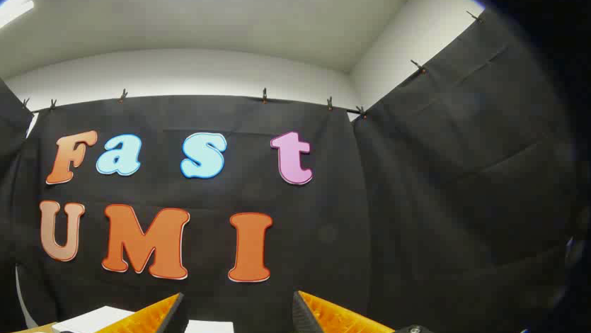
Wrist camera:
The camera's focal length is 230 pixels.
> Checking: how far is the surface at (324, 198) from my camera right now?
96.6cm
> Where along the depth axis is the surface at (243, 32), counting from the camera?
174.6cm
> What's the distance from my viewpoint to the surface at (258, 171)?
93.1cm
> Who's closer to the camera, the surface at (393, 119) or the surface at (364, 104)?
the surface at (393, 119)
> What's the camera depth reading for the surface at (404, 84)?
99.8cm
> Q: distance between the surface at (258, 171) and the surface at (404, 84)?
90.7cm
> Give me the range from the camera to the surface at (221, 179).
86.1cm
